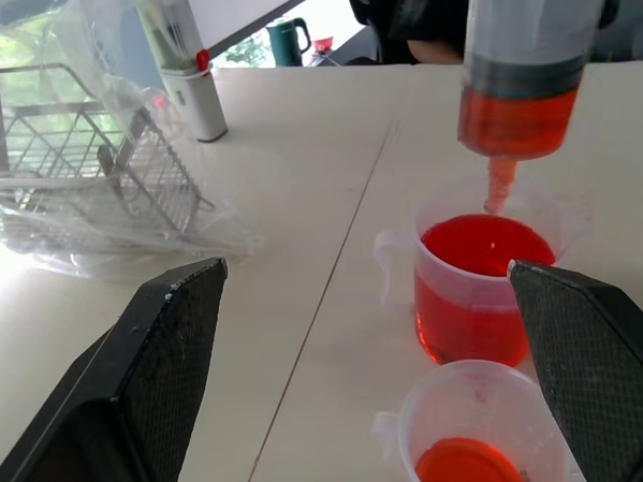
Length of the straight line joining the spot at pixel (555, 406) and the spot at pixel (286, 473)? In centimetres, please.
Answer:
Roughly 22 centimetres
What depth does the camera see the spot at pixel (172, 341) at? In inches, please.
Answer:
Roughly 3 inches
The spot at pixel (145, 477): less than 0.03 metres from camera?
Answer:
No
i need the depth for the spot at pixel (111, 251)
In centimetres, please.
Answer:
Roughly 39 centimetres
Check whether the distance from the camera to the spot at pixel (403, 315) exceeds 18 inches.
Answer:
No
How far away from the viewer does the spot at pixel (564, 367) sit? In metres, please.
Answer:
Roughly 0.08 metres
